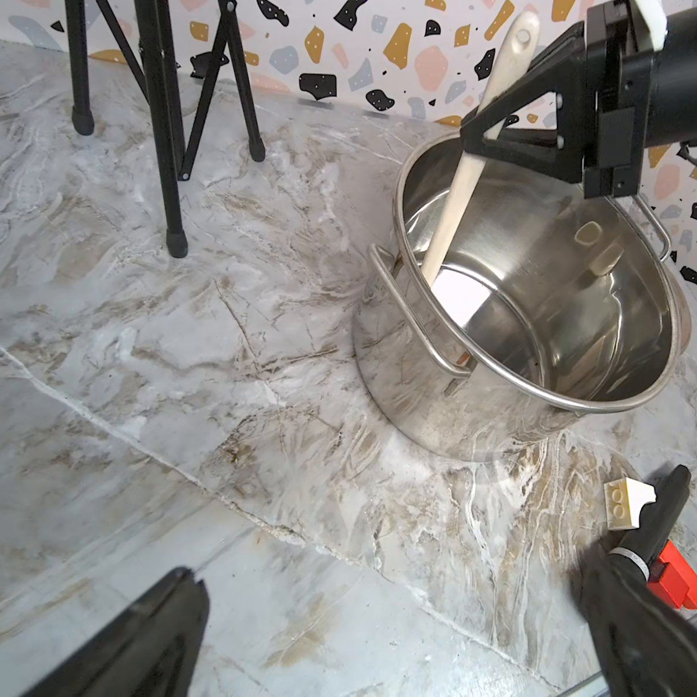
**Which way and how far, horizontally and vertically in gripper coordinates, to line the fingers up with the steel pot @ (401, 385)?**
right: 0.2 in, down: 3.1 in

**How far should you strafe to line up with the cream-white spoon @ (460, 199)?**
right: 1.9 in

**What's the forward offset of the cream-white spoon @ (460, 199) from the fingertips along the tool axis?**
9.7 in

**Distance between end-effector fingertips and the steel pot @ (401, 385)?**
9.6 in

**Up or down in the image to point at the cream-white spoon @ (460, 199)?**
up

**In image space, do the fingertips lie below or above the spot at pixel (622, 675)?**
above

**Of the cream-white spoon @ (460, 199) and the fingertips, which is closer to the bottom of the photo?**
the fingertips

